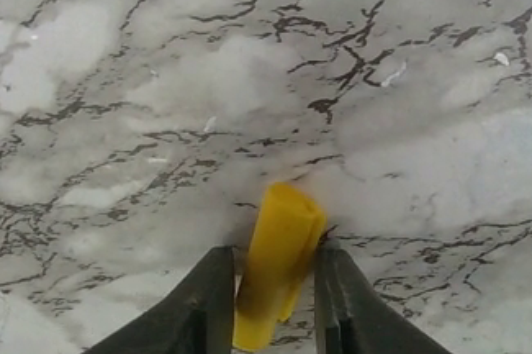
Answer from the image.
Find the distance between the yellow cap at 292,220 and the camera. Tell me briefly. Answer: The camera is 139 millimetres from the yellow cap at 292,220.
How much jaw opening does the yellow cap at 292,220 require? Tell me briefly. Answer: 14 millimetres
